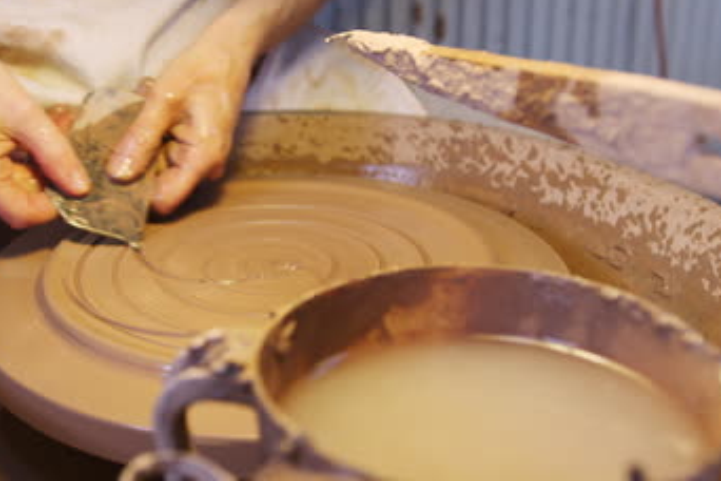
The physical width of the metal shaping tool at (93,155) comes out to 0.06 metres.
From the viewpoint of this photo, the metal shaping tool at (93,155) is 0.86 metres away.
